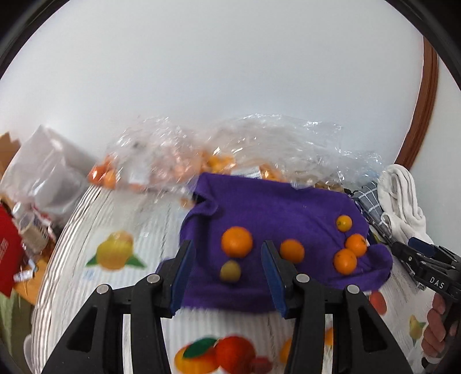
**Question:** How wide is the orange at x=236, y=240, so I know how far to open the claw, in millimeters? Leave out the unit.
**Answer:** 39

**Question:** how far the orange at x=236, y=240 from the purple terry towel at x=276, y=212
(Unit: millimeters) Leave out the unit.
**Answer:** 120

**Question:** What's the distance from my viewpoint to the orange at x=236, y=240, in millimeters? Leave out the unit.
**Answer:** 212

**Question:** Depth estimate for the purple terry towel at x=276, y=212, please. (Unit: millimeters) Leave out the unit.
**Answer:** 303

